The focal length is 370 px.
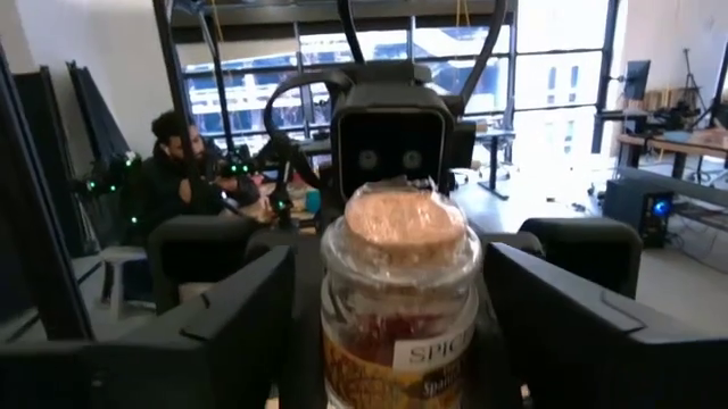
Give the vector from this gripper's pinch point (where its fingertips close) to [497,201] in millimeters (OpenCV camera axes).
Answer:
(1355, -29, 3628)

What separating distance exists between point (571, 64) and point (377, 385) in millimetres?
4737

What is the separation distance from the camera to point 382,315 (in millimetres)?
77

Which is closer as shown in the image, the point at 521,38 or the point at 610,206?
the point at 610,206

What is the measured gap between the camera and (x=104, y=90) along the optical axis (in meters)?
2.701

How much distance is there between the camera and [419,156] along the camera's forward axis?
0.165 metres

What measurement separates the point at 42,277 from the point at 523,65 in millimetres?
4444

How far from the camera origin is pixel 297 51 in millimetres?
3378

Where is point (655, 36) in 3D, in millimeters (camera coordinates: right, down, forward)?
(2794, -1577, 3492)

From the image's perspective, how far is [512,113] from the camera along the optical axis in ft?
13.554

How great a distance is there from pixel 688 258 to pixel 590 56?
2319 mm

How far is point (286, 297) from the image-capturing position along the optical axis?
95mm

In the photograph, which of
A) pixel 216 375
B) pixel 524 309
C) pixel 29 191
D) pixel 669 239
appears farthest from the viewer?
pixel 669 239

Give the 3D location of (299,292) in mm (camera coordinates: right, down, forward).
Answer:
(-17, 25, 104)

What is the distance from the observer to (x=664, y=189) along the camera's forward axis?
286.6 centimetres

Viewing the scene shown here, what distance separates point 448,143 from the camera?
0.161 m

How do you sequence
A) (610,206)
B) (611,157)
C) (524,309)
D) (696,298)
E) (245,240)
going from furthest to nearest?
(611,157), (610,206), (696,298), (245,240), (524,309)

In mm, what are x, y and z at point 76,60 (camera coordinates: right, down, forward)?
(-1952, -972, 2516)

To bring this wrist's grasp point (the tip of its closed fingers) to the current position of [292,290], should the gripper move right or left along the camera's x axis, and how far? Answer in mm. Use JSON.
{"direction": "left", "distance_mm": 30}

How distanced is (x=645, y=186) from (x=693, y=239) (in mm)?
546

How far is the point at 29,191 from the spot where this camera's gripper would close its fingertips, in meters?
0.482

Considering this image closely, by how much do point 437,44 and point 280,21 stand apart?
4.977 ft

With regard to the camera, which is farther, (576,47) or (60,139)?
(576,47)

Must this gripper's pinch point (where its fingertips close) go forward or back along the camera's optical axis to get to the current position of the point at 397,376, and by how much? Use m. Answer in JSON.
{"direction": "back", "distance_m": 0.031}

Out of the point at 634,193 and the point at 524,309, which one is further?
the point at 634,193

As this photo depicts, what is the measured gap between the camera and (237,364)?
6.9 centimetres

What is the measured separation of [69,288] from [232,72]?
327.5 cm
